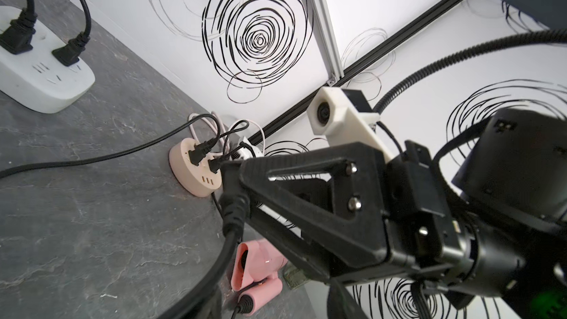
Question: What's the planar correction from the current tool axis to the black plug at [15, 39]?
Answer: Left by 25 cm, then up by 9 cm

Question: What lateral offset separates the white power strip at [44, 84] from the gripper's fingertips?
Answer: Left by 24 cm

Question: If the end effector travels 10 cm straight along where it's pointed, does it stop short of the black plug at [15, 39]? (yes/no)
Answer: Yes

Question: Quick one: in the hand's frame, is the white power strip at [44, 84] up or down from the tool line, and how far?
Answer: Up by 5 cm

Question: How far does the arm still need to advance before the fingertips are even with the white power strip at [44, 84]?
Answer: About 18 cm

